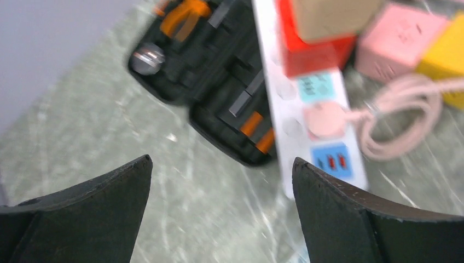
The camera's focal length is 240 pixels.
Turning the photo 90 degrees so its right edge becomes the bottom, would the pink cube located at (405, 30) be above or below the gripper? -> Below
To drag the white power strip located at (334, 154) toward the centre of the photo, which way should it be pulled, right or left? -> Left
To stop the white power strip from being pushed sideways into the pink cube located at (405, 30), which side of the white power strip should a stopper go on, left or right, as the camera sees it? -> Right
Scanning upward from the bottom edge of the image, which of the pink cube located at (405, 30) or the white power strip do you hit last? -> The pink cube
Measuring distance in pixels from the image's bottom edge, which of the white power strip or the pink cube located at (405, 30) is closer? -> The white power strip
